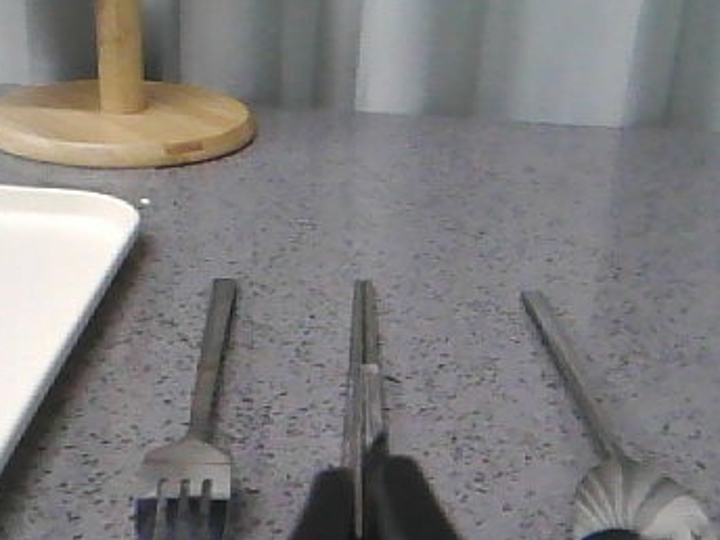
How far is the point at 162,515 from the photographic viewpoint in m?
0.255

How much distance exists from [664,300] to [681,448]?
0.112 meters

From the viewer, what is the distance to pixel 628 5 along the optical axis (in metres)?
0.639

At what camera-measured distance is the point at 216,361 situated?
13.47 inches

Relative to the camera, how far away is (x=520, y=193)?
53.0 cm

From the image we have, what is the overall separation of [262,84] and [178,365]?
35.7cm

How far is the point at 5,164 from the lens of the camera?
51.9 centimetres

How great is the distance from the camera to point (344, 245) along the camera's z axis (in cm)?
44.9

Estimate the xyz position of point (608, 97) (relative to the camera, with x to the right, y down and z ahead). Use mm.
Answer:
(159, -111, 663)

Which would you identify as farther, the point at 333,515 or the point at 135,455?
the point at 135,455

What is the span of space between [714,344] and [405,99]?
322mm

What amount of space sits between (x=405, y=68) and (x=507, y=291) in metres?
0.273

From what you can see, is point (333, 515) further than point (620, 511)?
No

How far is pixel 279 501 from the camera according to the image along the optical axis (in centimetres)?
28.0

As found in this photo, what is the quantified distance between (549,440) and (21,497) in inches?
6.03

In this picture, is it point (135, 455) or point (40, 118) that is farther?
point (40, 118)

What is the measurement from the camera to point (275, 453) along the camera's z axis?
0.985 feet

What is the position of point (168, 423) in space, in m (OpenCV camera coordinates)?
(-0.058, 0.046, 0.310)

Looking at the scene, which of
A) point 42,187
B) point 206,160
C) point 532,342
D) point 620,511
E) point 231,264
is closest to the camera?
point 620,511

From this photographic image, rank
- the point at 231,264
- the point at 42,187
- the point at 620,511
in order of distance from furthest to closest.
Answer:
the point at 42,187, the point at 231,264, the point at 620,511

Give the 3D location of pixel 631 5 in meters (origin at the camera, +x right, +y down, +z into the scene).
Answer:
(0.167, -0.163, 0.639)

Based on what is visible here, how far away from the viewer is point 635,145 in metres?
0.628

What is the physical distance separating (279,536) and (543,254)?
22.7cm
